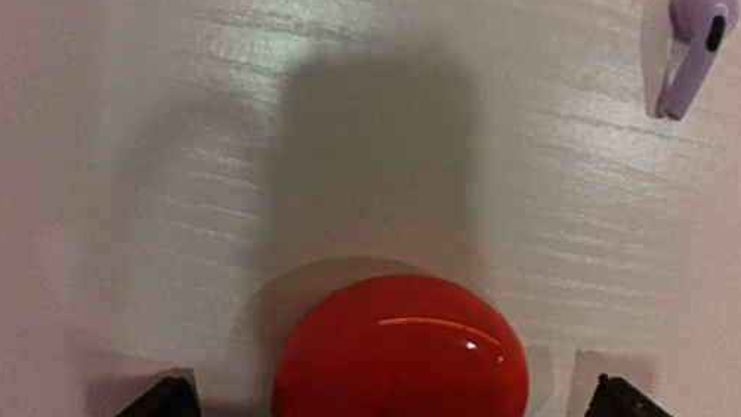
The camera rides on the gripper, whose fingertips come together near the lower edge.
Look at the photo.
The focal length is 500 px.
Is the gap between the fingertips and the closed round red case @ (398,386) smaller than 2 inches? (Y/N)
Y

